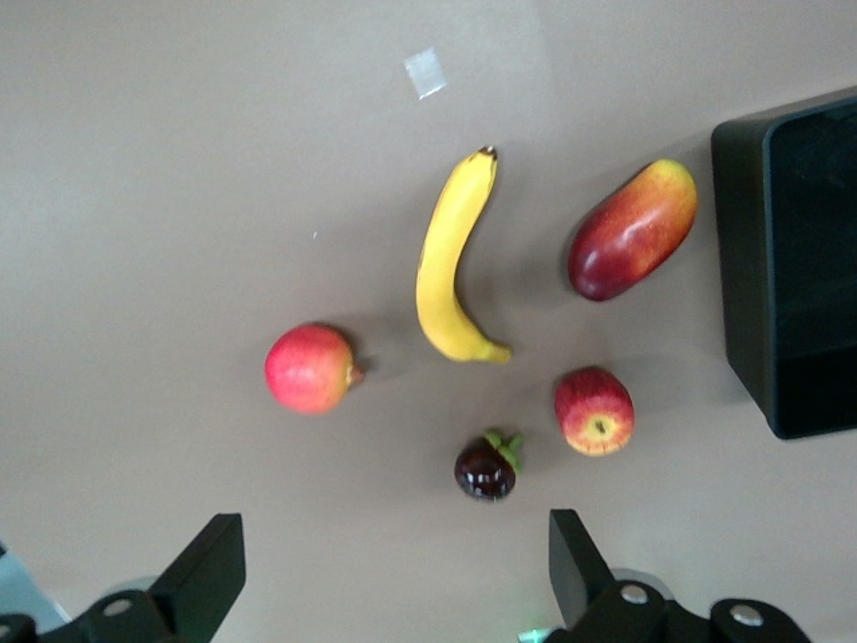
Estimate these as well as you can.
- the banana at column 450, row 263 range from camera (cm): 43
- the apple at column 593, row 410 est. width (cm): 6
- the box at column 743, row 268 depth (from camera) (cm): 39
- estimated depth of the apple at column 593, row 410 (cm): 44
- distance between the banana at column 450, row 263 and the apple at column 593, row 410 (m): 0.17
